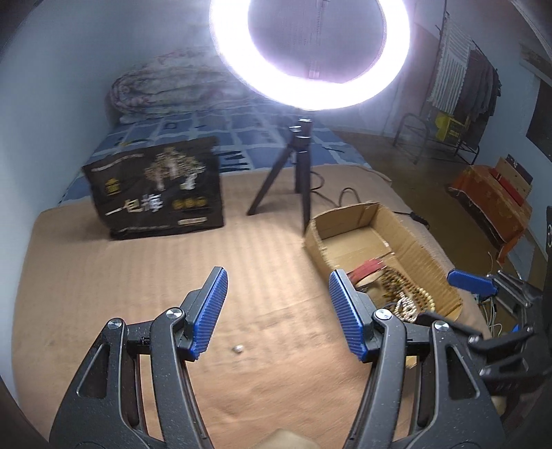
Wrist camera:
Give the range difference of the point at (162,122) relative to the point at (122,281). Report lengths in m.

0.50 m

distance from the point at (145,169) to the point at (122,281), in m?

0.18 m

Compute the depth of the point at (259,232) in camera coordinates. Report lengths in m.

0.37 m

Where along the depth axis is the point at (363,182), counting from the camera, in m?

0.54 m

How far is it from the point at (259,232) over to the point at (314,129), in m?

0.63 m

